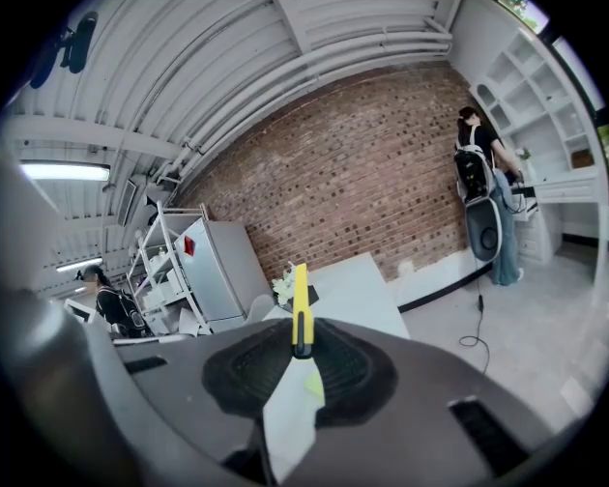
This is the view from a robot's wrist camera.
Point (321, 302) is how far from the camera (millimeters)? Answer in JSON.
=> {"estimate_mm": 633}
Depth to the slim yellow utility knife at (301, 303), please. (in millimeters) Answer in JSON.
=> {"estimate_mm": 123}
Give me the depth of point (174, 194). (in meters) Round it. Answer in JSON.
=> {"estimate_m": 1.71}
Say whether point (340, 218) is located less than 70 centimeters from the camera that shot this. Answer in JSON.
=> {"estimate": false}
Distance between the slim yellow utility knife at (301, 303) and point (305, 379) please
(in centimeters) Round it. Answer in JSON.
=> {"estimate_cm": 30}
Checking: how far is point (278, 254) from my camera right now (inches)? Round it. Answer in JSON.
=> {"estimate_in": 60}
